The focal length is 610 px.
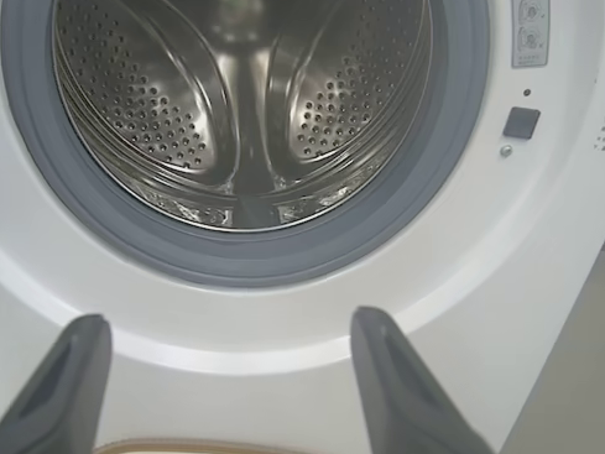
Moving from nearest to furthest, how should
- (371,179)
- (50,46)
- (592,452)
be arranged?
(50,46) < (371,179) < (592,452)

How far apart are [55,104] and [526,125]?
1.079ft

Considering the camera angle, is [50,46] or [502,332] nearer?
[50,46]

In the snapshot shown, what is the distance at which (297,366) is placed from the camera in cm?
53.2

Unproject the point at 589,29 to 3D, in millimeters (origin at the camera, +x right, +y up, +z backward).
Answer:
(185, 129, -412)

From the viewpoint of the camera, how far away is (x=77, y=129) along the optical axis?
0.42 metres

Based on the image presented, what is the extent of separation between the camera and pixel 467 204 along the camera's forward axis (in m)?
0.48

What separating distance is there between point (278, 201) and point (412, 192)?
0.10 m

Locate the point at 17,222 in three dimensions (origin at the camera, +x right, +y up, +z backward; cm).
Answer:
(-20.9, 0.3, -43.6)

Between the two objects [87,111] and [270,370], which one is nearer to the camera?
[87,111]

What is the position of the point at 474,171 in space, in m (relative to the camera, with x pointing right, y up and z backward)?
(0.126, 0.041, -0.470)

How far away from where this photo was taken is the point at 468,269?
50.7 centimetres

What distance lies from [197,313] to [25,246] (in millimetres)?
147

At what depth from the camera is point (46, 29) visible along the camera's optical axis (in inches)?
14.65

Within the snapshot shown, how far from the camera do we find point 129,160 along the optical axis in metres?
0.46

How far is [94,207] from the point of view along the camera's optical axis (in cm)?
44.5

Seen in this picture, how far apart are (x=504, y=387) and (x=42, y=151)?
0.44 meters

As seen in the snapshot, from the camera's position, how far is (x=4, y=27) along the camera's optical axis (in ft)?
1.20

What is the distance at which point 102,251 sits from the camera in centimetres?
46.1

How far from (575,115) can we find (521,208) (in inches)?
3.11

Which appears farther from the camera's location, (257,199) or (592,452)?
(592,452)

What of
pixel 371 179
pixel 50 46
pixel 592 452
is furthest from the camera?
pixel 592 452

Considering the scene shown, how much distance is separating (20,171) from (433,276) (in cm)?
32.7
